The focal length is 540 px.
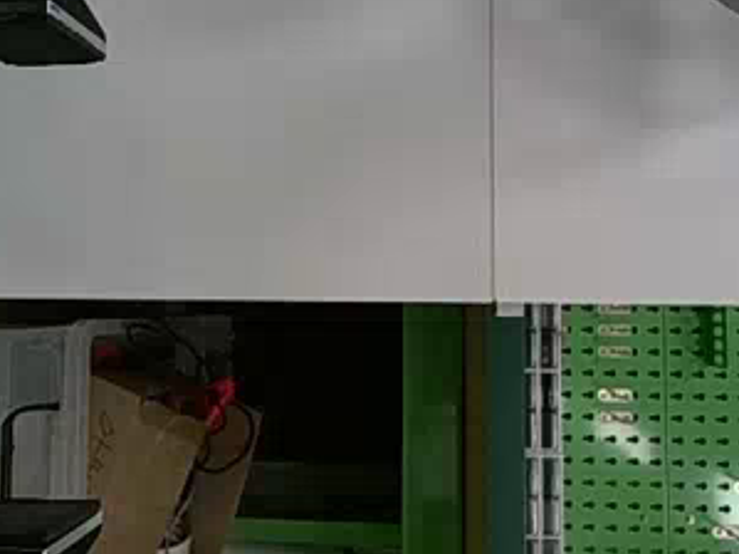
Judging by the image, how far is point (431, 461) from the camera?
0.497 meters

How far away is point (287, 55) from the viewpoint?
16.33 inches

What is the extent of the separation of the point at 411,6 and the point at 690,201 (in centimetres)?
25.3

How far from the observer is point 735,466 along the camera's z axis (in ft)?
3.837

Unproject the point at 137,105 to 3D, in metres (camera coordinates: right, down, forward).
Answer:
(-0.183, -0.136, 0.423)

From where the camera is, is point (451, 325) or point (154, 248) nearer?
point (154, 248)

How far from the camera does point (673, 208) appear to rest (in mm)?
379

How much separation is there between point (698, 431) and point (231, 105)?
1243mm

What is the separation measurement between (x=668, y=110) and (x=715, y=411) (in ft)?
3.498

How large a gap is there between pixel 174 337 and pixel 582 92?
74.1cm

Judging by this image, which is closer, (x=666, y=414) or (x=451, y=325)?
(x=451, y=325)

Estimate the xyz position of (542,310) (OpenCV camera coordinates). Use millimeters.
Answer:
(352, 68, 1082)

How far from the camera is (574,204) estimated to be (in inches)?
15.16

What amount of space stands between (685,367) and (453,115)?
1.085 m

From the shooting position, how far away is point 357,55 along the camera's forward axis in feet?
1.344

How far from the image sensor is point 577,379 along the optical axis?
3.997 ft

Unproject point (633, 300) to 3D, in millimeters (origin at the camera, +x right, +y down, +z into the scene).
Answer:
(188, 17, 376)

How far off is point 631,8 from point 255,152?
30.1 cm

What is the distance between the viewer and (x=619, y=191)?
0.383 meters

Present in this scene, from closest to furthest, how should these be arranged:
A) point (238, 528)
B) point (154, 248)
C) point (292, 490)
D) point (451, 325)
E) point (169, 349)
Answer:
point (154, 248)
point (451, 325)
point (169, 349)
point (238, 528)
point (292, 490)

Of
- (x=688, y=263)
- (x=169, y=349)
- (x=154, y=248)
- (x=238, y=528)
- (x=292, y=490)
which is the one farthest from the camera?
(x=292, y=490)

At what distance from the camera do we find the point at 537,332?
1.077 metres

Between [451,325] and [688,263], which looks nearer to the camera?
[688,263]
